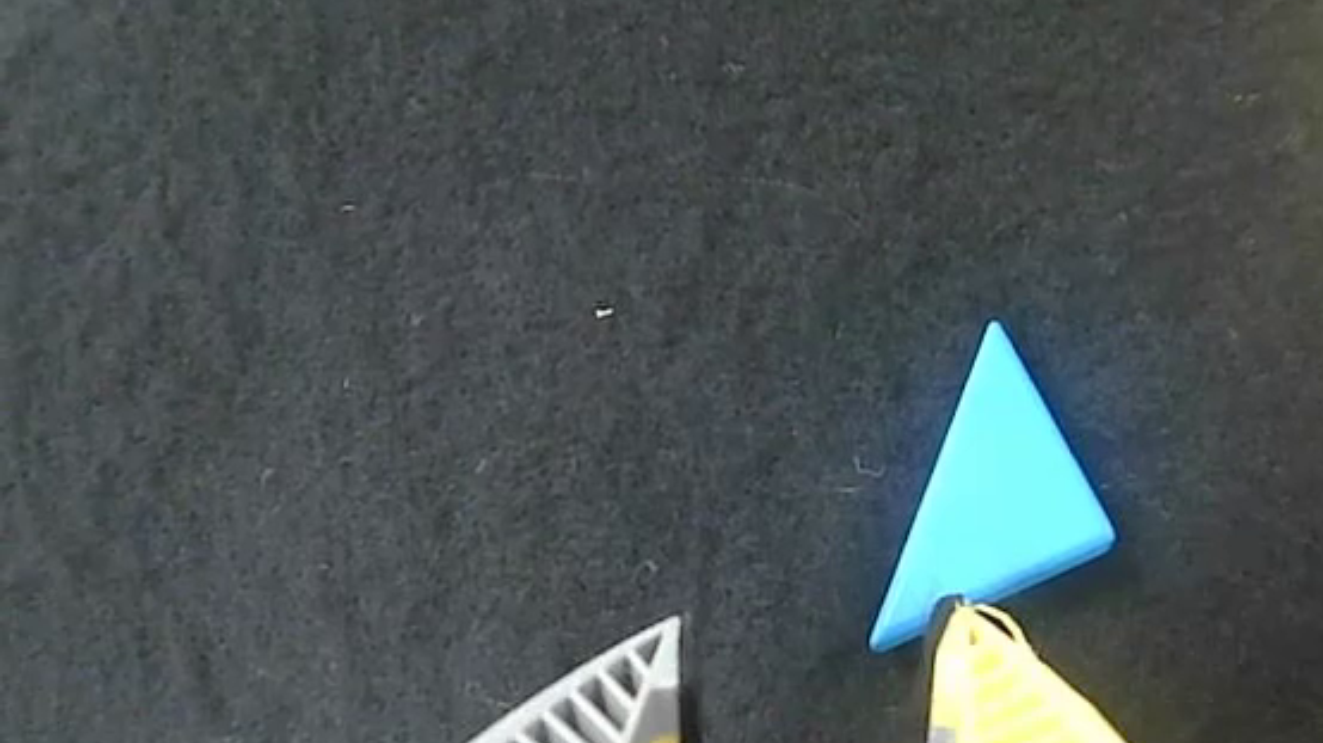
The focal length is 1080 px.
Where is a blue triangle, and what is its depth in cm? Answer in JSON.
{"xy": [997, 495], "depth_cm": 14.0}
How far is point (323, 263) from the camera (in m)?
0.184
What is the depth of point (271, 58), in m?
0.198
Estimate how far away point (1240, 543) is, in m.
0.139
